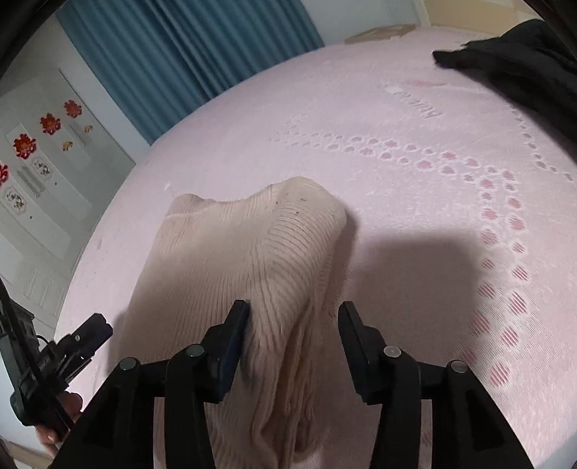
I want to know how far the pink bed seen at x=403, y=140 is from the camera.
(A) 14.1 centimetres (B) 24.8 centimetres
Answer:
B
Which is farther away in this picture, the point at x=390, y=179 or the point at x=208, y=142?
(A) the point at x=390, y=179 (B) the point at x=208, y=142
Answer:
B
Is the point at x=181, y=135 located more distant from the camera compared to the point at x=378, y=267?
(A) No (B) Yes
Answer:
B
What's the z-distance of the point at x=332, y=269 from the camera?
(A) 10.3 centimetres (B) 18.4 centimetres
Answer:
B
